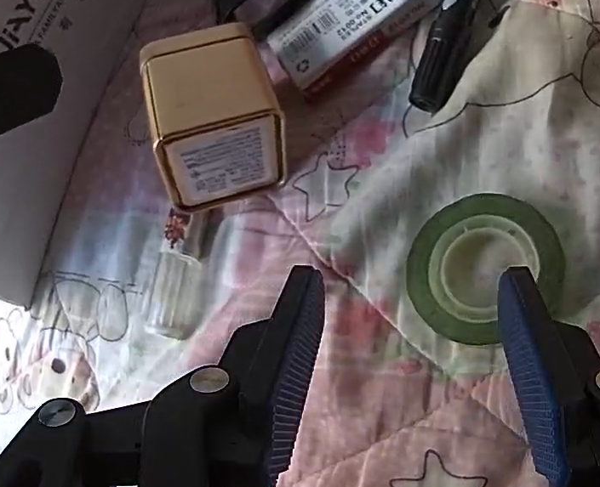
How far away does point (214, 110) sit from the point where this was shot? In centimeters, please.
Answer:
Around 17.2 cm
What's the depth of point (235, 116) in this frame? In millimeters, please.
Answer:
Around 171 mm
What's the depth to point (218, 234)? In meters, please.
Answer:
Around 0.217 m
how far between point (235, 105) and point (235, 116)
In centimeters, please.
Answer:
Around 0.5 cm
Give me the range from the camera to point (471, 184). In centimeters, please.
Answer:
Around 16.6 cm
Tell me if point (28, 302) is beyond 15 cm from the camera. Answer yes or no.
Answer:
Yes
